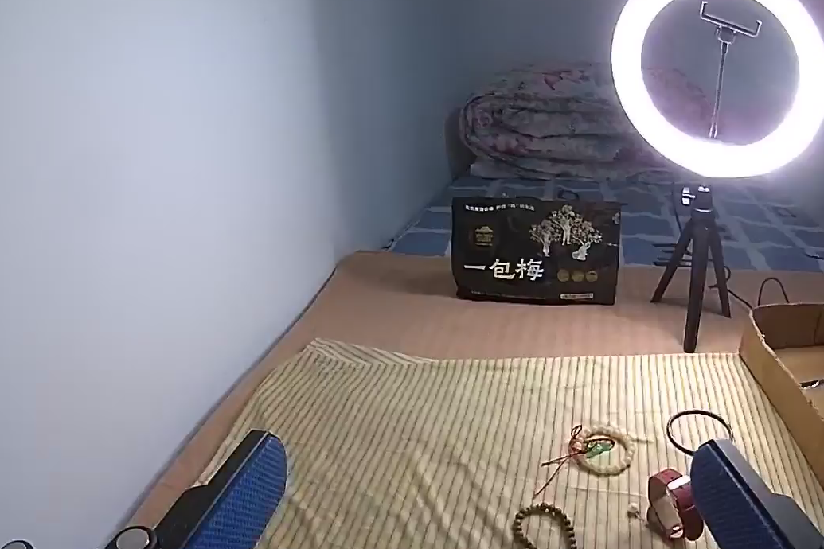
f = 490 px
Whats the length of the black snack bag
Maybe 235 mm.

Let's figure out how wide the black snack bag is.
I'd put it at 147 mm.

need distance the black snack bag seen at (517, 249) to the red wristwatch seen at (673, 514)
roughly 430 mm

